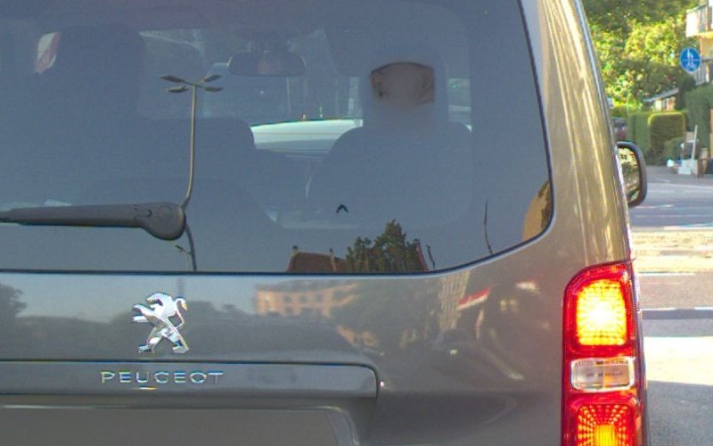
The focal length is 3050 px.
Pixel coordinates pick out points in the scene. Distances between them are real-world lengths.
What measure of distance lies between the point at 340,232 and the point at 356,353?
235 mm

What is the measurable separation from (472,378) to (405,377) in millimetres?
122

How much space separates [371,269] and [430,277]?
0.12m

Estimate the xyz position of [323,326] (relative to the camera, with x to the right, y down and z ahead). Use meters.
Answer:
(-0.06, 0.19, 5.56)

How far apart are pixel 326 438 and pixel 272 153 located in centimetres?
53

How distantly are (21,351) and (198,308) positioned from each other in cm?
33

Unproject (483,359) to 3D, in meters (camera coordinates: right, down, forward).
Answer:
(0.23, 0.25, 5.55)

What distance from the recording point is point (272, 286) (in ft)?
18.3

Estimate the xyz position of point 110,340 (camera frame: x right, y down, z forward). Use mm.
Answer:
(-449, 212, 5569)

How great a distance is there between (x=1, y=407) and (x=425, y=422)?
2.55 feet

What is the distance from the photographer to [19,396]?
18.2 feet

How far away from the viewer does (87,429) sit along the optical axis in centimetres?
559

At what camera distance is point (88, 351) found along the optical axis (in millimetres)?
5568

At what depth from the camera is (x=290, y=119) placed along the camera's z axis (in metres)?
5.60

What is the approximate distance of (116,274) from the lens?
562 cm

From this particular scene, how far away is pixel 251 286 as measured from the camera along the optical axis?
5.61 metres

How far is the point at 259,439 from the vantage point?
5549mm

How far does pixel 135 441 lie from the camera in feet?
18.4
